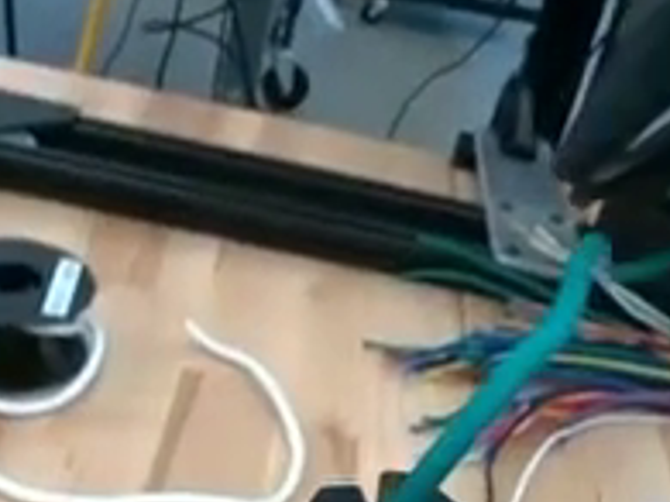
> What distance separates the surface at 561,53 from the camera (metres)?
1.398
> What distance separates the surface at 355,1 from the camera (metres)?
3.528
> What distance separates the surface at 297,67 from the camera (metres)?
2.771
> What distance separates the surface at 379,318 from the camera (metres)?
0.549
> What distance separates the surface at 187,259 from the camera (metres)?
0.559
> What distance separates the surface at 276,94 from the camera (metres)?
2.712
